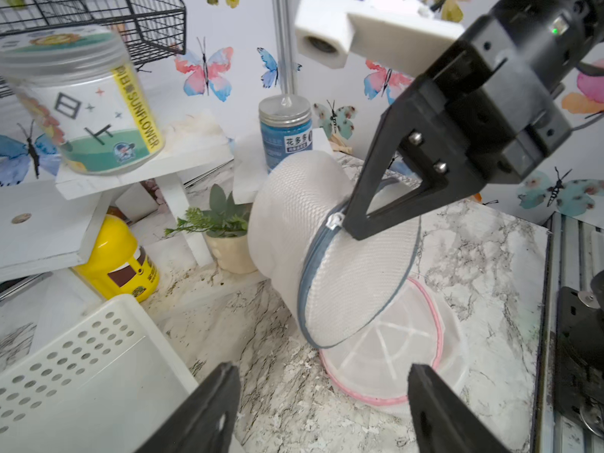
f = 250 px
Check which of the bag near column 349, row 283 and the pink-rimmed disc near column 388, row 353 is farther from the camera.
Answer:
The pink-rimmed disc.
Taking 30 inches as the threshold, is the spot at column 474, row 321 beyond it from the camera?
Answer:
No.
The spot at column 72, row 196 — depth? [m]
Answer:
0.244 metres.
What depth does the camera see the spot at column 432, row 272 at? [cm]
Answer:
42.7 centimetres.
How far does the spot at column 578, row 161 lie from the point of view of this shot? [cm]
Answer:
44.3 centimetres.
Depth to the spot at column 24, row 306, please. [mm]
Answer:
420 millimetres.
